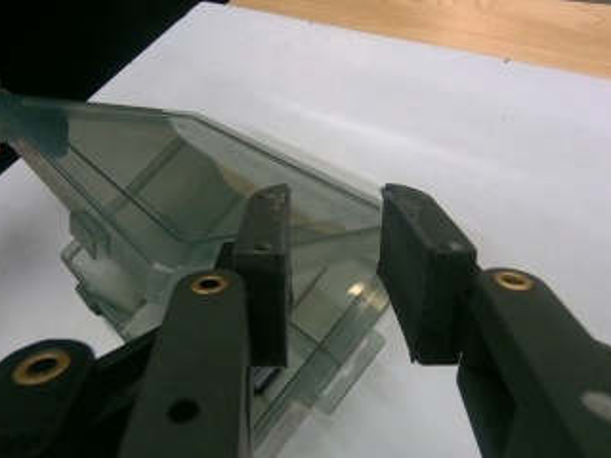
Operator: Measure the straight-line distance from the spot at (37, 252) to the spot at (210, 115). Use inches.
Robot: Somewhere around 7.7 in.
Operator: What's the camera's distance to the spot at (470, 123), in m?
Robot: Around 0.277 m.
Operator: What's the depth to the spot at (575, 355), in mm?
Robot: 55 mm, roughly.
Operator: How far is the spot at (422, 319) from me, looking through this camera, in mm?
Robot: The spot at (422, 319) sits about 81 mm away.
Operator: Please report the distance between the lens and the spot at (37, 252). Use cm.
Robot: 36.1 cm from the camera.
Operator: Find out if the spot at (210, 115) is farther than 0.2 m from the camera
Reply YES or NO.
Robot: YES
